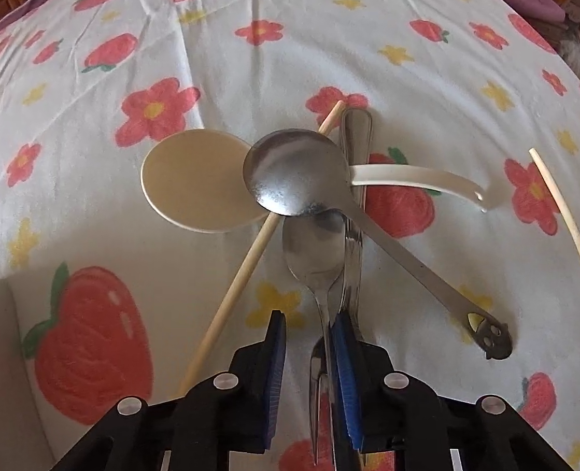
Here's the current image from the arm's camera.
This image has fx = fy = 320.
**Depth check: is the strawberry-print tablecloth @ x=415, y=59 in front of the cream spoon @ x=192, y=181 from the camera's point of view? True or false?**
false

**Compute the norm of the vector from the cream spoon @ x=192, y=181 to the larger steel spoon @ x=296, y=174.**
roughly 4.5 centimetres

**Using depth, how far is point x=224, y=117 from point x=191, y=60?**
roughly 6.5 centimetres

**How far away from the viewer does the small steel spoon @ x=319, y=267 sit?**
roughly 13.5 centimetres

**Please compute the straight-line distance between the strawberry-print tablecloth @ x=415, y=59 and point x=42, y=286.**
roughly 27.9 centimetres

